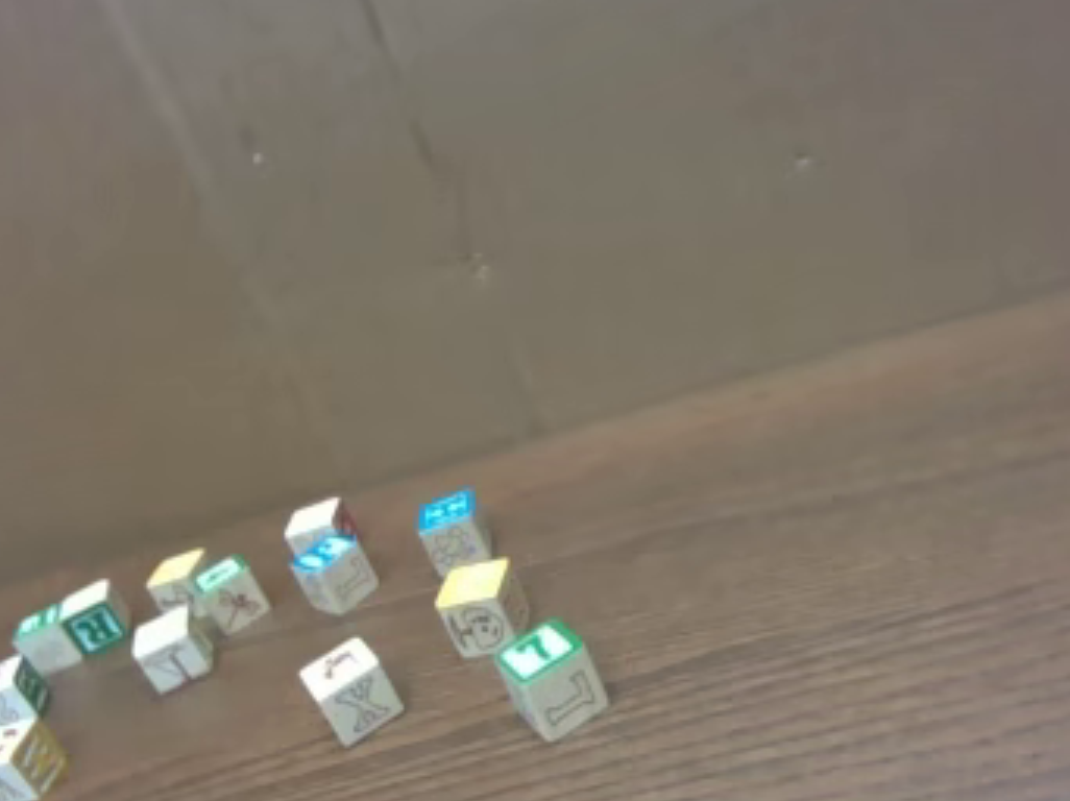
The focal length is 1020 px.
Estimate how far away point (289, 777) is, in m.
0.437
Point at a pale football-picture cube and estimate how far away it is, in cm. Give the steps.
Pixel: (348, 683)
Edges: (329, 654), (376, 728)
Span in the image = √((376 - 329)² + (728 - 654)²) = 88 px
Physical span ≈ 3.8 cm
Depth = focal length × physical span / span in the image = 1020 × 3.8 / 88 = 44.0 cm
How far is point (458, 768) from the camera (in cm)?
40.1
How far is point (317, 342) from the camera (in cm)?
65.2
